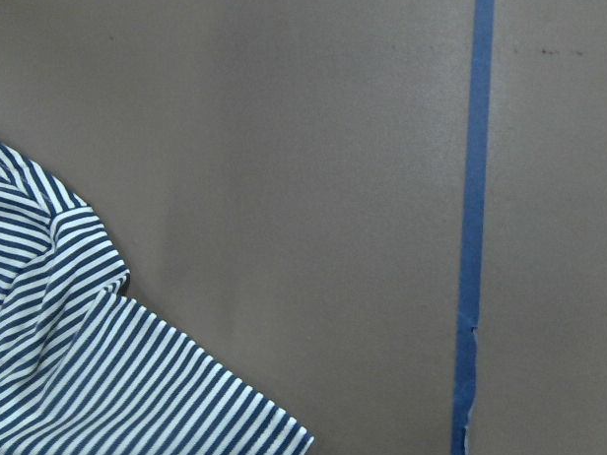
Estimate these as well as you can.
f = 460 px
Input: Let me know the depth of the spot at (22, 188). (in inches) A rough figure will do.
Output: 10 inches
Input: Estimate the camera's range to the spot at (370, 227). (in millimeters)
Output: 232 millimeters
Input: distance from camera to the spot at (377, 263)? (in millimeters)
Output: 228 millimeters
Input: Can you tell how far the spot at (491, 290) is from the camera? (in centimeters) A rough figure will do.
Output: 22 centimeters
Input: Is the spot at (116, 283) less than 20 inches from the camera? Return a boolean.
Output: true
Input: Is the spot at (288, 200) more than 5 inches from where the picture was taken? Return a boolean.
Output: true
